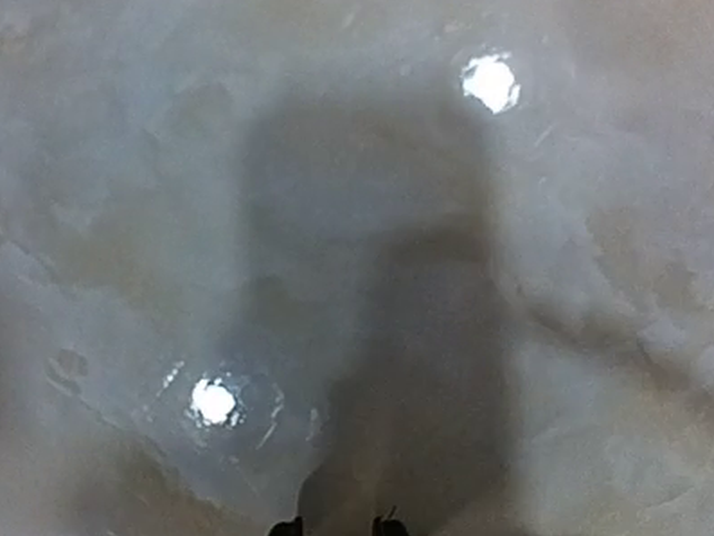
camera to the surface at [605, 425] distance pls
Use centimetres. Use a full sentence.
Relative to the camera, the surface at [605, 425] sits at a depth of 9.1 cm.
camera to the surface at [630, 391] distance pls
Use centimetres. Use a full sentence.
Relative to the camera, the surface at [630, 391] sits at a depth of 9.0 cm.
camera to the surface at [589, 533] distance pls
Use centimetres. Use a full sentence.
Relative to the camera, the surface at [589, 533] sits at a depth of 9.5 cm.
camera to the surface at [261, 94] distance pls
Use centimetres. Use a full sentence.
Relative to the camera, the surface at [261, 94] sits at a depth of 8.8 cm.
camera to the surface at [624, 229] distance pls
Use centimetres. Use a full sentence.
Relative to the camera, the surface at [624, 229] sits at a depth of 8.5 cm.
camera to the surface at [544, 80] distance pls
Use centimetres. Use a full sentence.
Relative to the camera, the surface at [544, 80] sits at a depth of 8.3 cm.
